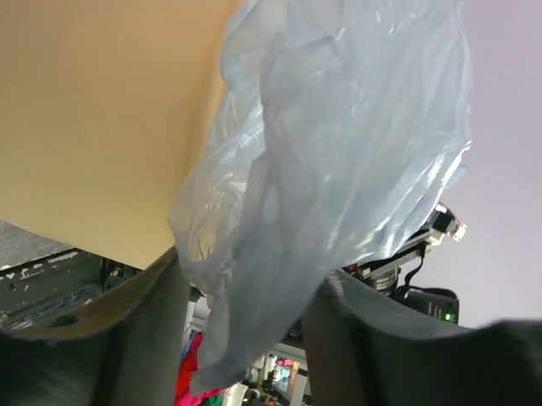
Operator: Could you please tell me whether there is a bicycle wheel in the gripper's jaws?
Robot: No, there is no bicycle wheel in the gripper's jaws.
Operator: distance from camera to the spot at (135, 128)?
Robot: 190 millimeters.
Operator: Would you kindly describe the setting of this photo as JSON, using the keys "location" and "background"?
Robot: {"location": "indoors", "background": "a plain pale wall, a smooth tan surface and some cluttered equipment"}
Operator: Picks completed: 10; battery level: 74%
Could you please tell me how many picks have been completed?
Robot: 10 picks have been completed.
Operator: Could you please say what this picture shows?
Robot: A crumpled, translucent whitish plastic bag or sheet is in front of the camera between two dark gripper fingers, with a tan surface, a pale wall and some black equipment behind it.
